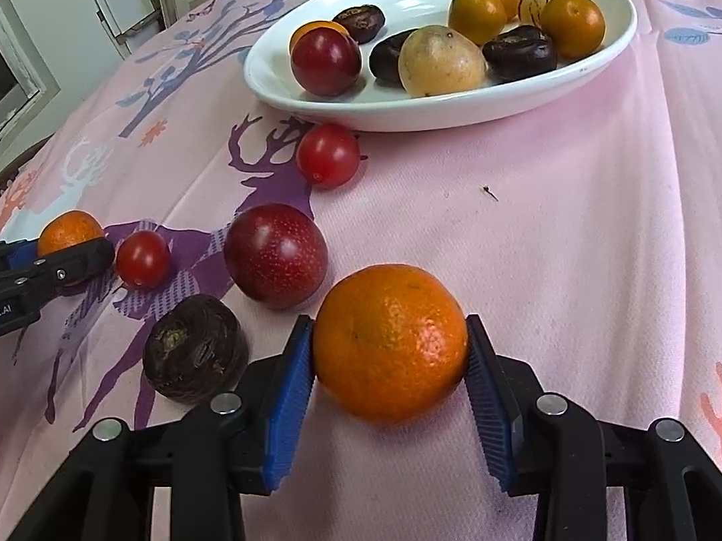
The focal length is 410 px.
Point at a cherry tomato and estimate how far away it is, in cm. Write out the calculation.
Position in the image: (329, 155)
Opposite edges: (306, 133), (351, 178)
Apparent size = √((351 - 306)² + (178 - 133)²) = 64 px
Physical size ≈ 2.9 cm
Depth = focal length × physical size / apparent size = 410 × 2.9 / 64 = 18.6 cm
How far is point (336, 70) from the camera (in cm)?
20.7
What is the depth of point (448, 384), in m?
0.102
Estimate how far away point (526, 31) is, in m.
0.194
